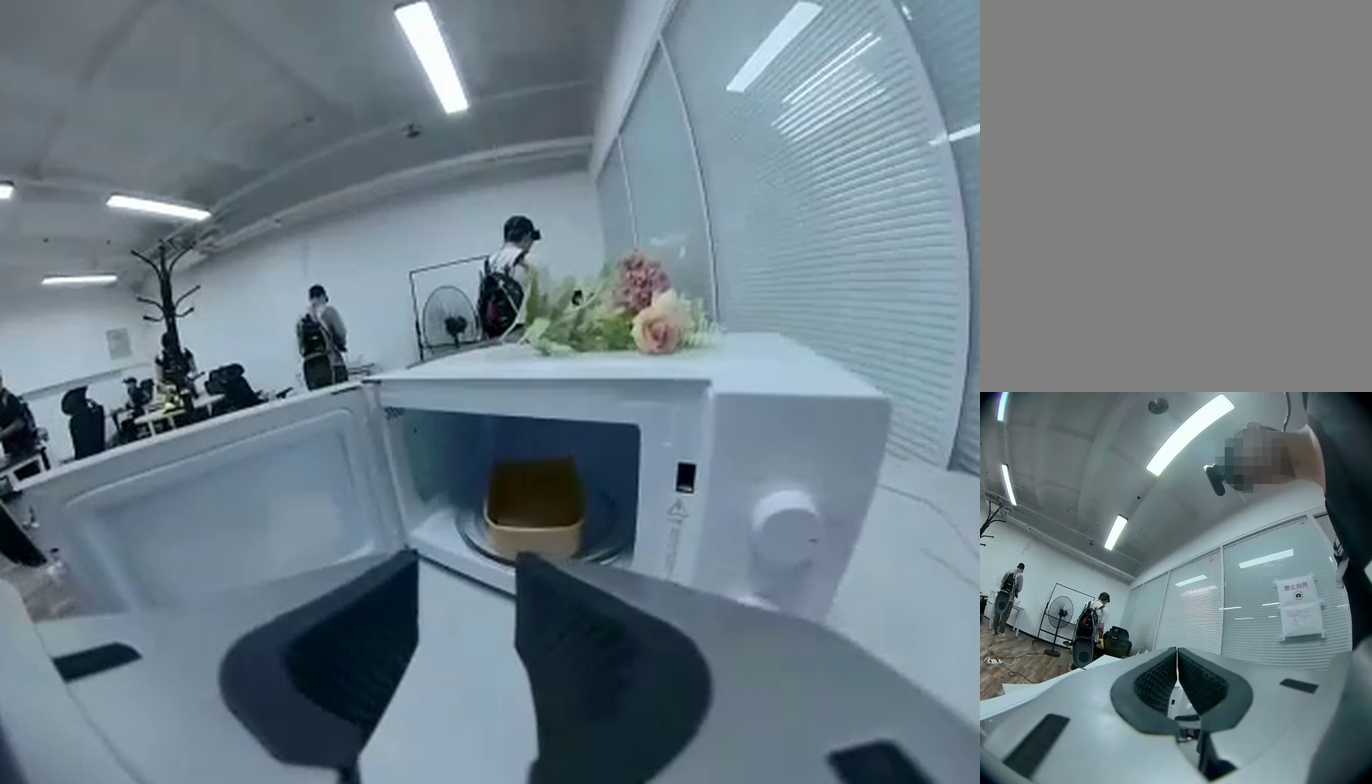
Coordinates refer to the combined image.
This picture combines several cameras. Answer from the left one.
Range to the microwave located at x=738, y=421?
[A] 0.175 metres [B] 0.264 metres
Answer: A
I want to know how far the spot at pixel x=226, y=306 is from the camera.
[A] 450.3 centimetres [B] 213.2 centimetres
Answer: A
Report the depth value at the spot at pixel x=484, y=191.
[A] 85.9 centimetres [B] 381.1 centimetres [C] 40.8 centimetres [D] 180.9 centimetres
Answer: B
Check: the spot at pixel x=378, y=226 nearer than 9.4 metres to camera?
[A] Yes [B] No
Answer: A
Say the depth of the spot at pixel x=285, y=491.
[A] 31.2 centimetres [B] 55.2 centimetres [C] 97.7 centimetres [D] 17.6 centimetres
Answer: A
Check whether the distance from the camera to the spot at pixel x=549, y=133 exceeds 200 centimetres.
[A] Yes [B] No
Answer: A
